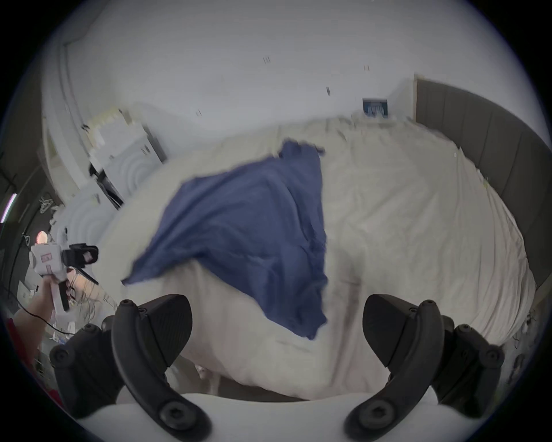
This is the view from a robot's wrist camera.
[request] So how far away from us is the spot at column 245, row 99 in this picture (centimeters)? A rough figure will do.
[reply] 92 centimeters
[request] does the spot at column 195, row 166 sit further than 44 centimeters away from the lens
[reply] Yes
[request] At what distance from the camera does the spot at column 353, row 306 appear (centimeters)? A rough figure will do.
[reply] 21 centimeters
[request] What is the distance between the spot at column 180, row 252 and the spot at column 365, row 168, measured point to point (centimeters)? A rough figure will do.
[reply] 55 centimeters
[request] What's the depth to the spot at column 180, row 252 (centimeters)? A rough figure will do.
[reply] 36 centimeters
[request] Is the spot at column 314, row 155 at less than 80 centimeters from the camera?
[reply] Yes
